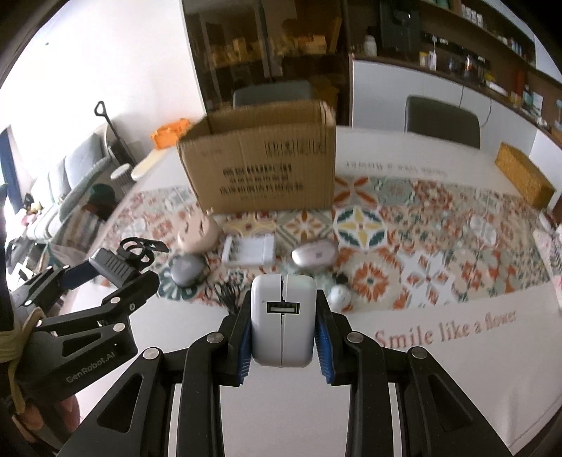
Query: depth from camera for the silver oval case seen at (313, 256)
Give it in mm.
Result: 271mm
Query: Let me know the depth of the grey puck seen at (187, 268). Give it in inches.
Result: 11.0in
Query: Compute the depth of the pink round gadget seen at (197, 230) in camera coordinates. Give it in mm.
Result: 316mm
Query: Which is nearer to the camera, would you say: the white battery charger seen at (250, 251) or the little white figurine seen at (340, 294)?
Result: the little white figurine
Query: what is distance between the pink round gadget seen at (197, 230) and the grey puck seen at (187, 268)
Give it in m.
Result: 0.065m
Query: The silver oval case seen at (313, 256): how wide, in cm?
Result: 4.1cm
